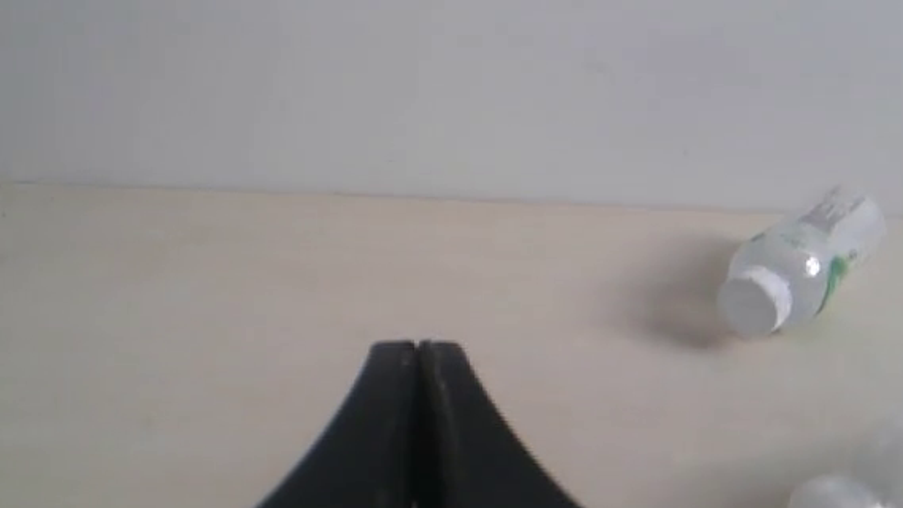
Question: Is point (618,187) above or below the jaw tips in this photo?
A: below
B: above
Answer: B

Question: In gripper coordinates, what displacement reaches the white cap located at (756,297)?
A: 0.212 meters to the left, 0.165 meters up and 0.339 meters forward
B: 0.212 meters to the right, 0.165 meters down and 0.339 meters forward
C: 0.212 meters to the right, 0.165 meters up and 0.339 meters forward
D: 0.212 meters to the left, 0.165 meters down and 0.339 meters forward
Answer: B

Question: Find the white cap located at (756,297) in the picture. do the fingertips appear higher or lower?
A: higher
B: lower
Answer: B

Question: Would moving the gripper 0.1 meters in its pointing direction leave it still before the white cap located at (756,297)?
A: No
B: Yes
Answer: B

